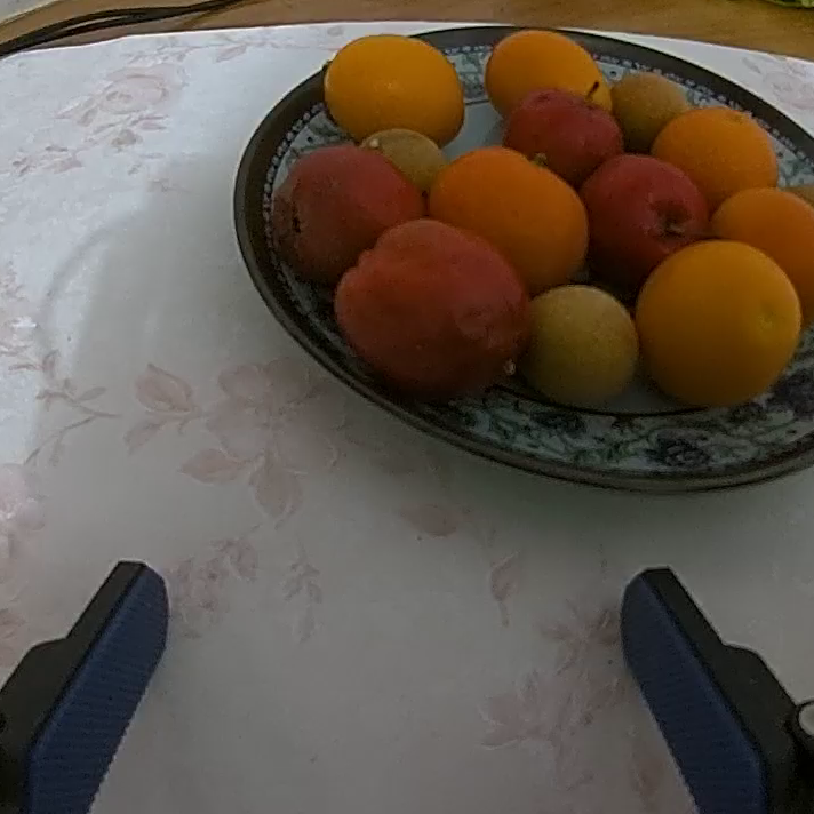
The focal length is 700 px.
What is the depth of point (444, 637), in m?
0.116
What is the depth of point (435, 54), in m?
0.173
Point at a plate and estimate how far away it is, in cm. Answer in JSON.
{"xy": [651, 445], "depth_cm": 12.7}
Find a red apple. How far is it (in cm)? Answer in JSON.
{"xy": [645, 207], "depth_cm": 14.1}
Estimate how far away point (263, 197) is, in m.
0.164
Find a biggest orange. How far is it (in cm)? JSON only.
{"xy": [499, 197], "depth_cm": 13.7}
